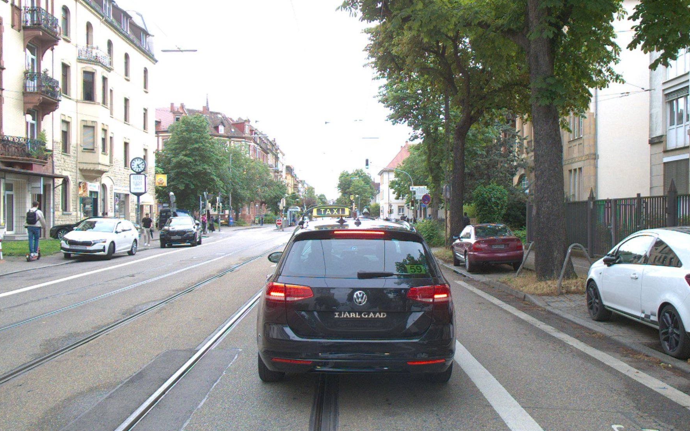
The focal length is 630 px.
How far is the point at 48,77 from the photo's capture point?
123ft

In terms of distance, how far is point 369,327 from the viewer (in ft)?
16.1

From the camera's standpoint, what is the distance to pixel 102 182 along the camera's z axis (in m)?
46.1

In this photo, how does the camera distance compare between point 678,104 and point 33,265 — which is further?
point 678,104

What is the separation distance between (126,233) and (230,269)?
29.9 feet

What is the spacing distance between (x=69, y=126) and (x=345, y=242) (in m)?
40.1

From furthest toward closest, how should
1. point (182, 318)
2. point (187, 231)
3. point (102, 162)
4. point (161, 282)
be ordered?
1. point (102, 162)
2. point (187, 231)
3. point (161, 282)
4. point (182, 318)

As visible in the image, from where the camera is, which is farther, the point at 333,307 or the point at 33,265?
the point at 33,265

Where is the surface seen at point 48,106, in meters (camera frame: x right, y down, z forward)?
(-17.11, -6.00, 36.81)

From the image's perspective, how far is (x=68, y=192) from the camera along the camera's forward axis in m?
40.7

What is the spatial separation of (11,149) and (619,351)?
3336 cm

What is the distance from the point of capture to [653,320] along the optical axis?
8.26 m

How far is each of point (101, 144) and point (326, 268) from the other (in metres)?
41.6

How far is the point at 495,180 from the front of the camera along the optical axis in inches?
1580

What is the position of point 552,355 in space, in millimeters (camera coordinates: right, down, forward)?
(2428, 1570, 7330)

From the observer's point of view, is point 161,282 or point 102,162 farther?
point 102,162

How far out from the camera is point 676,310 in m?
7.46

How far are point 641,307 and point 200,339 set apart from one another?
5838 mm

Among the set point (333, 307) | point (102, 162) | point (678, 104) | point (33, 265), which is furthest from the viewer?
point (102, 162)

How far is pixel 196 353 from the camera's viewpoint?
23.3 ft

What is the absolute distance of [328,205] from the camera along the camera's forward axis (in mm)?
5796

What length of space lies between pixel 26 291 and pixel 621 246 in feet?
38.7

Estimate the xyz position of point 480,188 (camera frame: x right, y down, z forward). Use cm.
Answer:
(793, -151, 3683)
